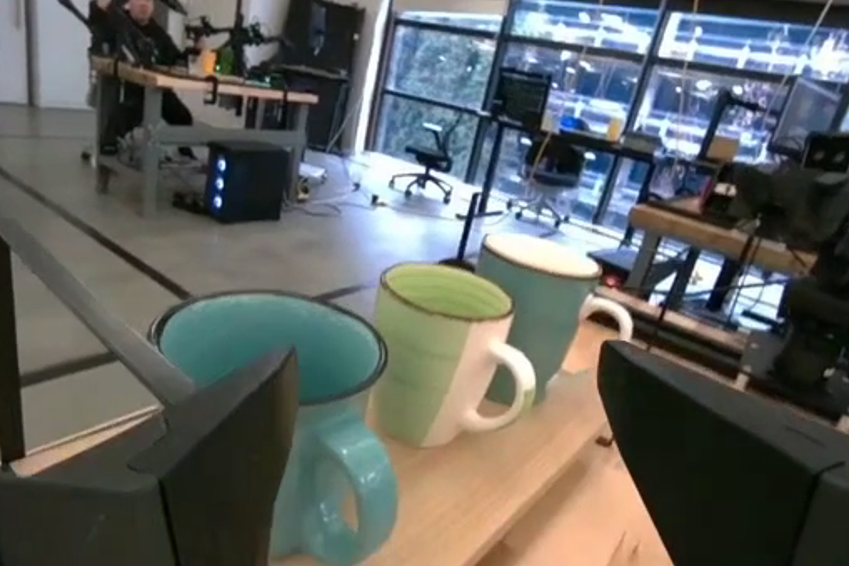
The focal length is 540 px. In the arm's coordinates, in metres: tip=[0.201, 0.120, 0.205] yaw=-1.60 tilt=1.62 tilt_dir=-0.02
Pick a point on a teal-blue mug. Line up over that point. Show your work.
Teal-blue mug: at (332, 424)
Going straight down, the gripper lands: below the image
Offset right in the image: about -0.019 m
Offset up in the image: about 0.103 m
Image right, in the arm's axes = (cos(yaw), sin(yaw)) = (cos(-1.60), sin(-1.60)) = (-0.029, -1.000)
Image up, in the arm's axes = (-sin(yaw), cos(yaw)) = (1.000, -0.029)
Move = offset right * image right + offset up * image up = -0.019 * (-0.029, -1.000) + 0.103 * (1.000, -0.029) = (0.104, 0.016) m
Goal = tip + move = (0.201, 0.120) + (0.104, 0.016) = (0.305, 0.136) m
Distance to move = sqrt(0.104^2 + 0.016^2) = 0.105 m
Already lined up (within 0.02 m)? 0.105 >= 0.02, so no
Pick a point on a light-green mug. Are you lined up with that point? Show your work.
Light-green mug: at (441, 351)
Going straight down, the gripper lands: below the image
Offset right in the image: about 0.035 m
Offset up in the image: about 0.194 m
Image right, in the arm's axes = (cos(yaw), sin(yaw)) = (cos(-1.60), sin(-1.60)) = (-0.029, -1.000)
Image up, in the arm's axes = (-sin(yaw), cos(yaw)) = (1.000, -0.029)
Move = offset right * image right + offset up * image up = 0.035 * (-0.029, -1.000) + 0.194 * (1.000, -0.029) = (0.193, -0.041) m
Goal = tip + move = (0.201, 0.120) + (0.193, -0.041) = (0.394, 0.079) m
Distance to move = sqrt(0.193^2 + (-0.041)^2) = 0.197 m
Lined up (within 0.02 m)? 0.197 >= 0.02, so no
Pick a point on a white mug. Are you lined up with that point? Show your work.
White mug: at (551, 308)
Going straight down, the gripper lands: below the image
Offset right in the image: about 0.120 m
Offset up in the image: about 0.275 m
Image right, in the arm's axes = (cos(yaw), sin(yaw)) = (cos(-1.60), sin(-1.60)) = (-0.029, -1.000)
Image up, in the arm's axes = (-sin(yaw), cos(yaw)) = (1.000, -0.029)
Move = offset right * image right + offset up * image up = 0.120 * (-0.029, -1.000) + 0.275 * (1.000, -0.029) = (0.272, -0.128) m
Goal = tip + move = (0.201, 0.120) + (0.272, -0.128) = (0.473, -0.008) m
Distance to move = sqrt(0.272^2 + (-0.128)^2) = 0.301 m
Lined up (within 0.02 m)? 0.301 >= 0.02, so no
